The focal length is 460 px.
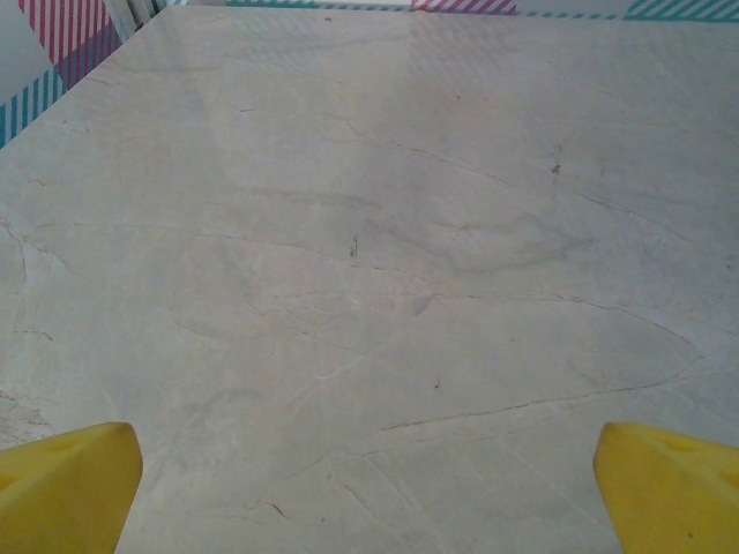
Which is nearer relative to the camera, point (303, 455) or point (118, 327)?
point (303, 455)

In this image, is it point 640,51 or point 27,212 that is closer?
point 27,212

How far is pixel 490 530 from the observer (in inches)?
5.11

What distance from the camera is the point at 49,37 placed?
35.5cm

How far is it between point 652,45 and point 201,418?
0.36 meters

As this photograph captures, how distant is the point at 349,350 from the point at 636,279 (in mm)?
121

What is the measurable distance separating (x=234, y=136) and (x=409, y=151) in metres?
0.10

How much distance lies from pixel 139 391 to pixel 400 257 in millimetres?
114

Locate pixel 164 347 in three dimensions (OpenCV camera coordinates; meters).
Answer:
(-0.076, 0.027, 0.173)

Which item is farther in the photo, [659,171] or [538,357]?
[659,171]

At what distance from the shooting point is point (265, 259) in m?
0.20

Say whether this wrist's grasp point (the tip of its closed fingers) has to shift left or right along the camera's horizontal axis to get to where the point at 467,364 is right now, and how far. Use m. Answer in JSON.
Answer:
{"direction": "right", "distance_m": 0.037}

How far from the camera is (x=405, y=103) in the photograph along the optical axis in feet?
0.90

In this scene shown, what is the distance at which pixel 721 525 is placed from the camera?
6.3 cm

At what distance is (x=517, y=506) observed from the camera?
0.13 metres

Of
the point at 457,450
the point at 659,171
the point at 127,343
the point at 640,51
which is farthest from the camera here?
the point at 640,51

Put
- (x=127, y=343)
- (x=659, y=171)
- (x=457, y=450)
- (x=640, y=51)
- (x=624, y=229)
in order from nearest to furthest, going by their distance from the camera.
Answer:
(x=457, y=450)
(x=127, y=343)
(x=624, y=229)
(x=659, y=171)
(x=640, y=51)

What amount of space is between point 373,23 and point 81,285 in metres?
0.29

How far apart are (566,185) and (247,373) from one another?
0.569ft

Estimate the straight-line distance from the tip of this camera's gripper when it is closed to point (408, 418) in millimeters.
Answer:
62

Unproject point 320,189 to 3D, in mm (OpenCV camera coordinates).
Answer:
(-21, -45, 228)

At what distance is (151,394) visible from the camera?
161 millimetres

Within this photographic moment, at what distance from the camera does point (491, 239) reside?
201 millimetres

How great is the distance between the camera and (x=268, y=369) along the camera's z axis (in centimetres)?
16.6

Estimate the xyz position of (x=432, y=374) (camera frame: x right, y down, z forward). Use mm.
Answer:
(25, 34, 162)

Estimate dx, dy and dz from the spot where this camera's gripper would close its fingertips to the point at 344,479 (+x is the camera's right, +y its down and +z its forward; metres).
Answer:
(-0.006, 0.027, 0.048)

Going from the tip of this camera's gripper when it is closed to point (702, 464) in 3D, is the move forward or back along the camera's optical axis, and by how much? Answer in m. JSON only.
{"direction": "back", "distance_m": 0.020}
